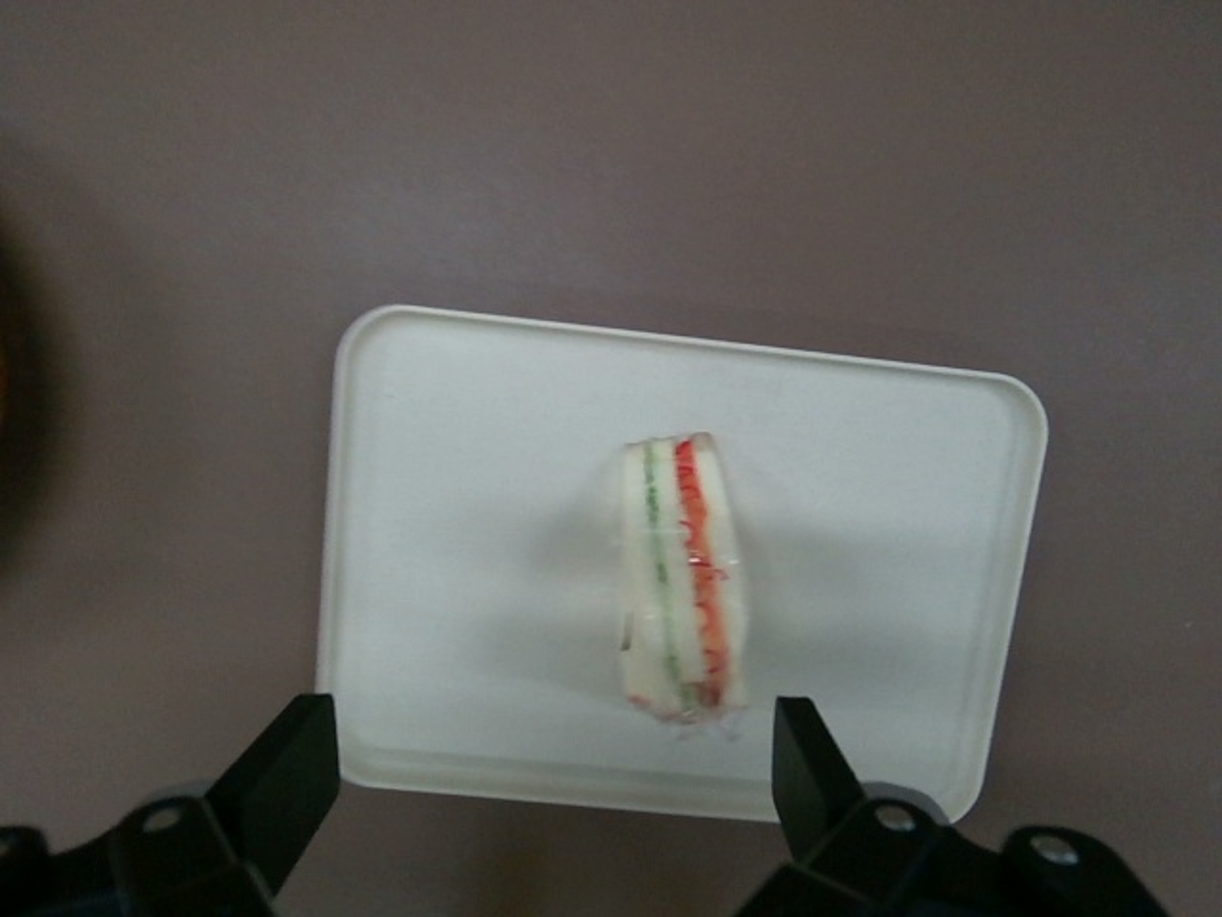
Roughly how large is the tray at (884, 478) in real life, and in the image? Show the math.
True size ≈ 38.4 cm
Edge pixels: (326, 539), (1013, 617)
Apparent size = √((1013 − 326)² + (617 − 539)²) = 691 px
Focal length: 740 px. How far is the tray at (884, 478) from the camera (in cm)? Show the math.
Distance = focal length × true size / apparent size = 740 × 38.4 / 691 = 41.1 cm
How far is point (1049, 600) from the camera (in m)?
0.414
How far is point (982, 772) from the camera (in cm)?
42.5
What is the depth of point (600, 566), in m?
0.406
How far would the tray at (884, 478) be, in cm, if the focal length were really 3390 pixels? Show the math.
Distance = focal length × true size / apparent size = 3390 × 38.4 / 691 = 188.4 cm
